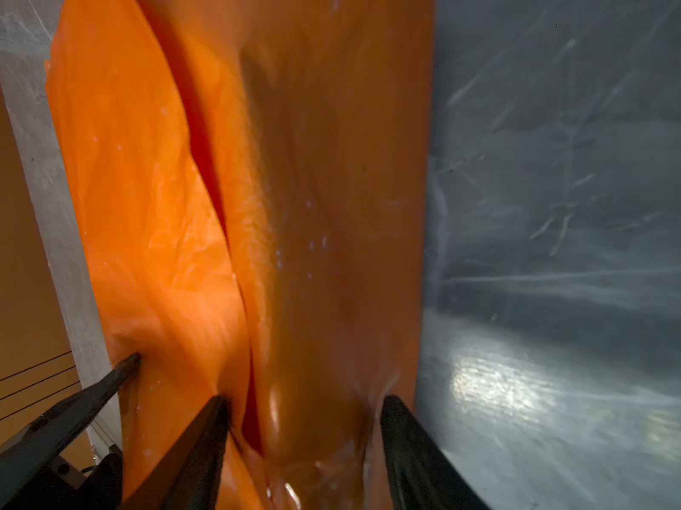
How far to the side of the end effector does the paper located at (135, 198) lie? left 55mm
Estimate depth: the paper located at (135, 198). 91mm
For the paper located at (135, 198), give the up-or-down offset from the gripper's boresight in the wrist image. up 60mm
